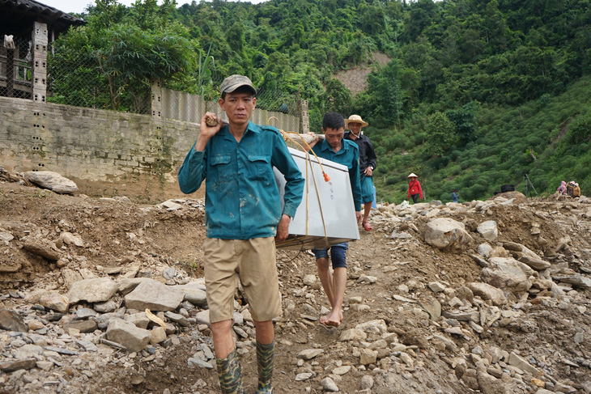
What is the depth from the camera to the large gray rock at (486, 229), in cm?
579.7
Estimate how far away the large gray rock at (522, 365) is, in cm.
343.0
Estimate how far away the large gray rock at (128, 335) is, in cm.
271.5
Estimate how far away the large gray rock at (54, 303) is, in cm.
322.1
